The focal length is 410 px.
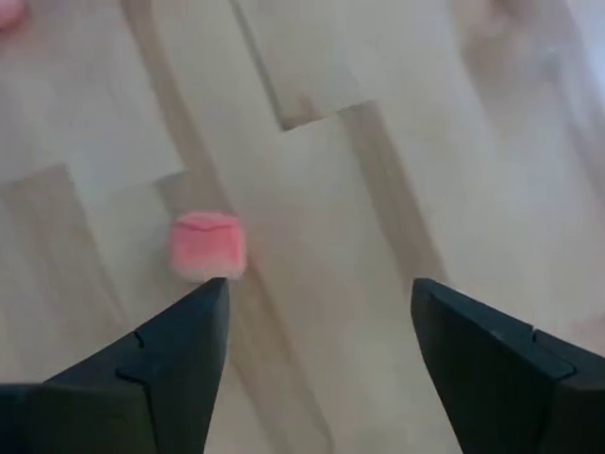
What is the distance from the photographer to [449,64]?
0.184m

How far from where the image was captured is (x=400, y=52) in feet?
0.594

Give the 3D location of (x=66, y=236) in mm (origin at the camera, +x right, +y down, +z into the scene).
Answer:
(-95, 4, 162)

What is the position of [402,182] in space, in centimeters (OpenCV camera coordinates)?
(4.3, -1.9, 18.0)

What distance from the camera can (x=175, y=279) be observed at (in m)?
0.167

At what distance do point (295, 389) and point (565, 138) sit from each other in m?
0.165

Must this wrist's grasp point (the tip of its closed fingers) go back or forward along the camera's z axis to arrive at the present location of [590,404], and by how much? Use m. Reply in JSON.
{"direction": "back", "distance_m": 0.055}

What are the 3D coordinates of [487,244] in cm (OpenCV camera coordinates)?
(8.2, 0.8, 18.4)

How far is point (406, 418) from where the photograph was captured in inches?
6.98

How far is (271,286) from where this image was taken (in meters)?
0.172

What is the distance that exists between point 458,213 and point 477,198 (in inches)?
0.44

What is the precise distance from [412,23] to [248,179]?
10.1 centimetres

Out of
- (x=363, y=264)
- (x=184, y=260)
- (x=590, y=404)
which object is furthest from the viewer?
(x=363, y=264)

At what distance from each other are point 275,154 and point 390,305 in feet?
0.266

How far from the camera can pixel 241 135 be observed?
172 millimetres

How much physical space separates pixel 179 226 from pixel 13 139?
0.252 feet

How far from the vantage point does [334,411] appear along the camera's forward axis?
0.174 meters

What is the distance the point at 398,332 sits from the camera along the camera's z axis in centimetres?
17.8

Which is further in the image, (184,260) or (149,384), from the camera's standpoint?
(184,260)

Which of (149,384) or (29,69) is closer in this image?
(149,384)

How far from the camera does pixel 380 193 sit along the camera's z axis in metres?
0.179

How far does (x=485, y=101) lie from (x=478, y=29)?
3.3cm

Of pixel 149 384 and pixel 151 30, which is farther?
pixel 151 30

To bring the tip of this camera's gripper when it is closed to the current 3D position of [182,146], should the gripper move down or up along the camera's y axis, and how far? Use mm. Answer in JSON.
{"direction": "up", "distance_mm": 52}

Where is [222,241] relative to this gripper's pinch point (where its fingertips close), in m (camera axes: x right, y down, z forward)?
(-0.039, -0.013, 0.046)

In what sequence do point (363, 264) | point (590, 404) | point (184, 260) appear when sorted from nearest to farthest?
point (590, 404) < point (184, 260) < point (363, 264)

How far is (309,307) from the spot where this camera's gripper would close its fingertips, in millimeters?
66
